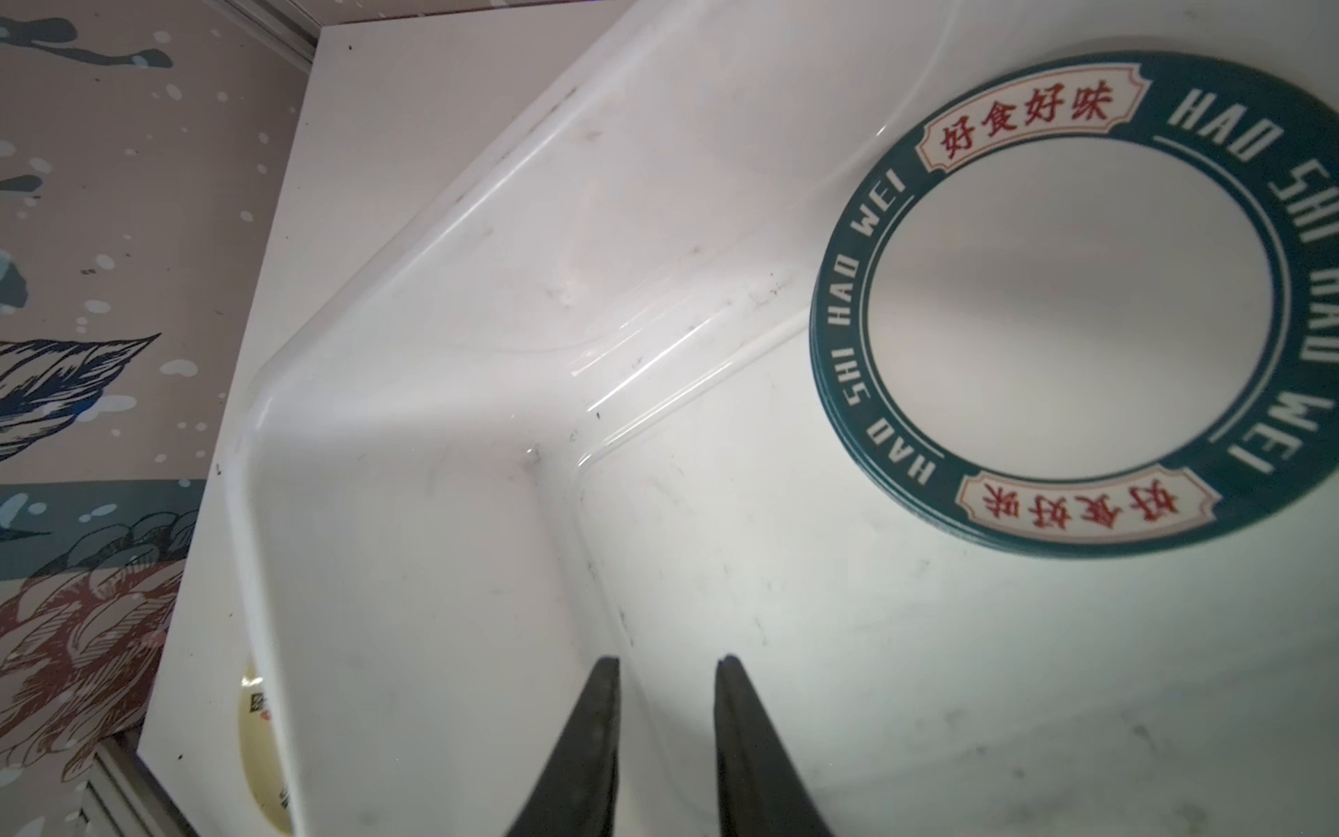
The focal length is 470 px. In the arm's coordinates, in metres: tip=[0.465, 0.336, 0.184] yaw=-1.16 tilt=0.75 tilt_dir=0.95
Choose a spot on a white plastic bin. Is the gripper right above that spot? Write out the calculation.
White plastic bin: pixel (435, 362)
Going straight down, the gripper lands at: (797, 565)
Gap right in the picture: about -0.134 m
Gap up in the picture: about 0.087 m
Picture right, in the arm's axes = (cos(yaw), sin(yaw)) = (cos(-1.16), sin(-1.16)) = (0.399, -0.917)
Picture up, in the arm's axes = (-sin(yaw), cos(yaw)) = (0.917, 0.399)
Move = gap right * picture right + gap up * picture up = -0.134 * (0.399, -0.917) + 0.087 * (0.917, 0.399) = (0.026, 0.158) m
Target = tip + move = (0.465, 0.336) + (0.026, 0.158) = (0.491, 0.494) m
Length of the move = sqrt(0.026^2 + 0.158^2) = 0.160 m
Lined up (within 0.02 m)? 0.160 >= 0.02, so no
